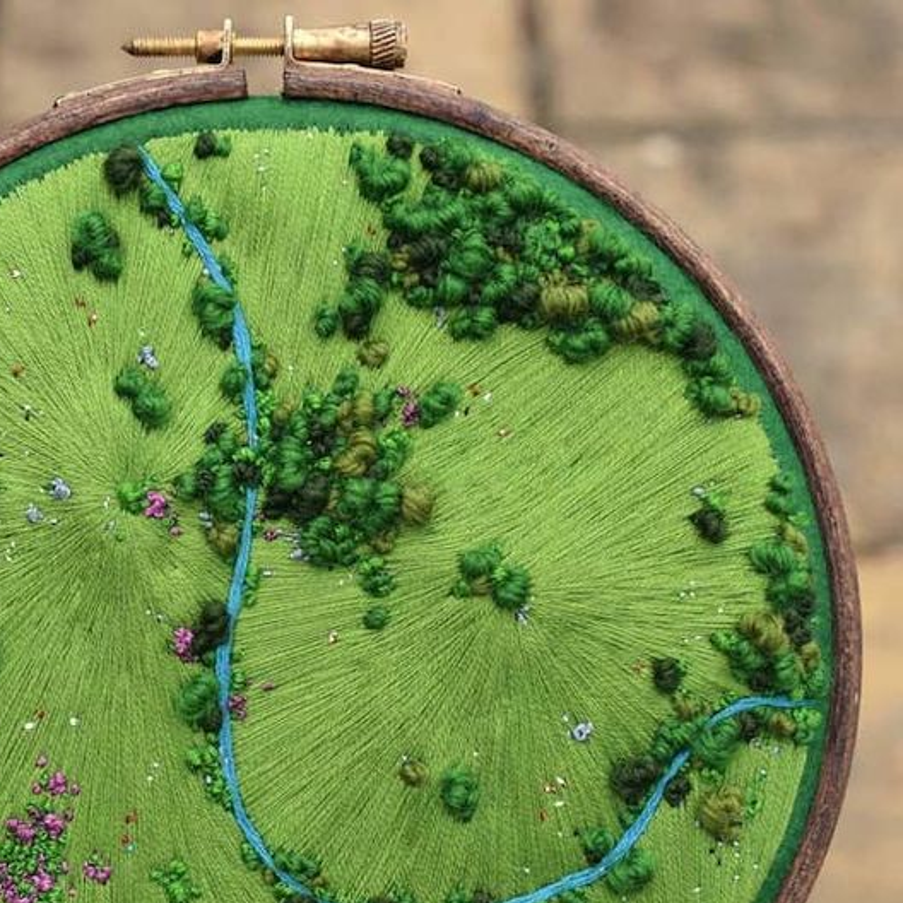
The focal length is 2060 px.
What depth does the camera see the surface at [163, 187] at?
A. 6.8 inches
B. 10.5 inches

B

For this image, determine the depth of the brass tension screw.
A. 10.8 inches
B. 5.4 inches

A

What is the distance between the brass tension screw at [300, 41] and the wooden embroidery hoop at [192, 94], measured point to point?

0.7 inches

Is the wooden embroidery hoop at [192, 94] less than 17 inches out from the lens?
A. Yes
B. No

A

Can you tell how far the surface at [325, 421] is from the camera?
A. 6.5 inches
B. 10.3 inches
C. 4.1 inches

B

